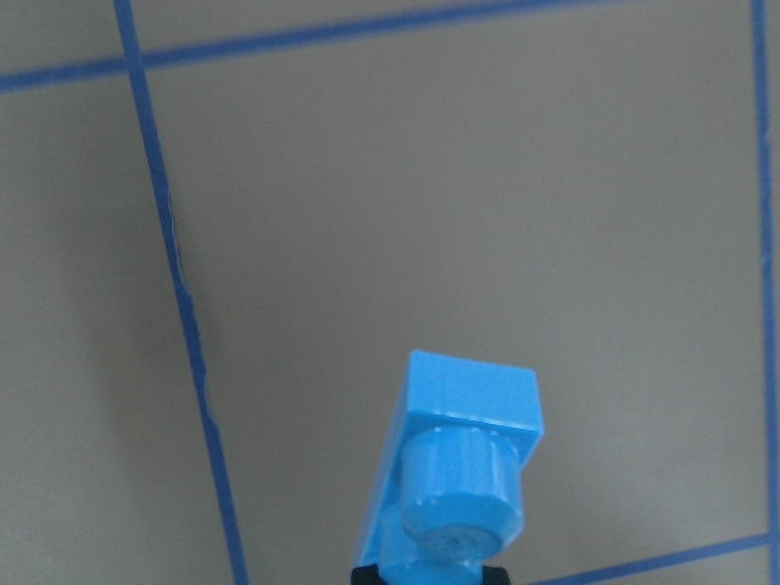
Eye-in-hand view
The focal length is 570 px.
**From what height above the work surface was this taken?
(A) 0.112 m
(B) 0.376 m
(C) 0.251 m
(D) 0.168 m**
B

